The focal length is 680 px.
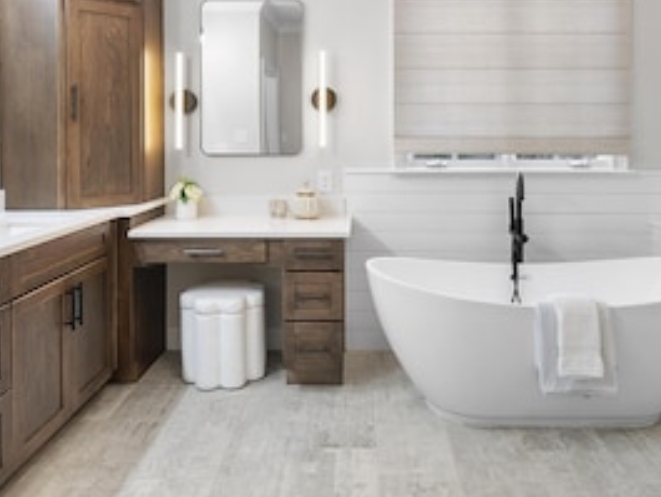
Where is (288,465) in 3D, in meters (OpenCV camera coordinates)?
(-0.16, 0.79, 2.73)

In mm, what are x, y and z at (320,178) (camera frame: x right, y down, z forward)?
(-56, -423, 3911)

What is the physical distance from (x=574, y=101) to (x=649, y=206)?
74cm

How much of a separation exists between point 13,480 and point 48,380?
355mm

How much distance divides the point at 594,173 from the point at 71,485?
2.99 m

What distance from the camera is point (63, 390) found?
115 inches

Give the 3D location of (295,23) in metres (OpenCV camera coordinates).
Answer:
(-0.20, -1.30, 3.75)

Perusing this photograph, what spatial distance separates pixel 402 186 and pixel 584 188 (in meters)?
1.04

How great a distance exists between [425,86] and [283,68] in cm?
82

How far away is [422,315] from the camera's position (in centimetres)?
292

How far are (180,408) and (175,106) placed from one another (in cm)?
164

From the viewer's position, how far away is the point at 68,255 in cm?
291

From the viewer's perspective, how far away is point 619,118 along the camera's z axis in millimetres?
3760

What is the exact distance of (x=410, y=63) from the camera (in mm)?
3733

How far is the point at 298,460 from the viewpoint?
277 centimetres

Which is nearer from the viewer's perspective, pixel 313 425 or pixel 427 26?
pixel 313 425

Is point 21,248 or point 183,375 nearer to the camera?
point 21,248

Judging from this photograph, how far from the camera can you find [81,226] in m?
2.96

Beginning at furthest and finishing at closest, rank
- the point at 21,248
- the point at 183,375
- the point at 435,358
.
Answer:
the point at 183,375
the point at 435,358
the point at 21,248

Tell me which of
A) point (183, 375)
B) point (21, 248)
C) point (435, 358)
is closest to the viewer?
point (21, 248)

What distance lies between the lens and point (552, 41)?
145 inches

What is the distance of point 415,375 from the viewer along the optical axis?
3071 mm
